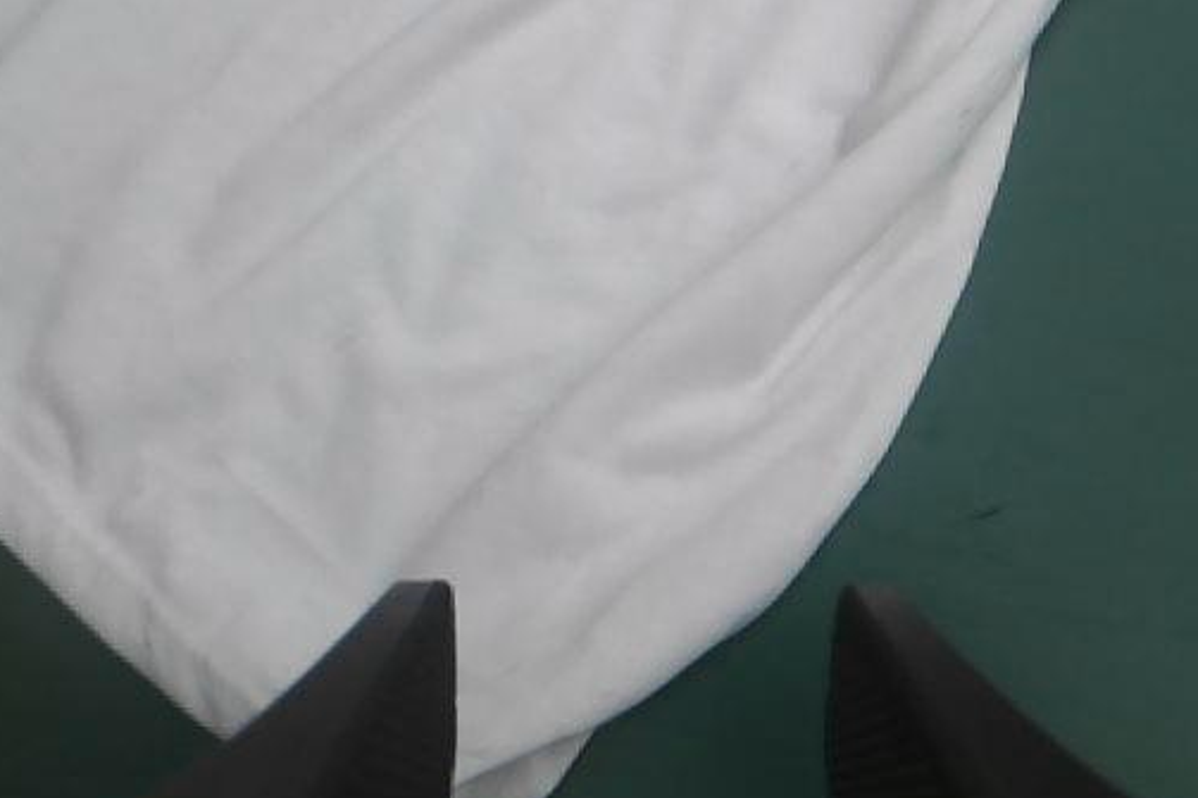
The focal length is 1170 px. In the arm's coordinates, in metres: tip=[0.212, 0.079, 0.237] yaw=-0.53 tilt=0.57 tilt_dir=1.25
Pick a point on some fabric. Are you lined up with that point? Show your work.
Fabric: pixel (484, 217)
Going straight down, the gripper lands at: (718, 630)
Error right in the image: about -0.061 m
Error up in the image: about 0.102 m
Image right, in the arm's axes = (cos(yaw), sin(yaw)) = (cos(-0.53), sin(-0.53)) = (0.863, -0.506)
Image up, in the arm's axes = (-sin(yaw), cos(yaw)) = (0.506, 0.863)
Move = error right * image right + error up * image up = -0.061 * (0.863, -0.506) + 0.102 * (0.506, 0.863) = (-0.001, 0.119) m
Goal = tip + move = (0.212, 0.079) + (-0.001, 0.119) = (0.211, 0.198) m
Distance to move = sqrt((-0.001)^2 + 0.119^2) = 0.119 m
Lined up (within 0.02 m)? 0.119 >= 0.02, so no
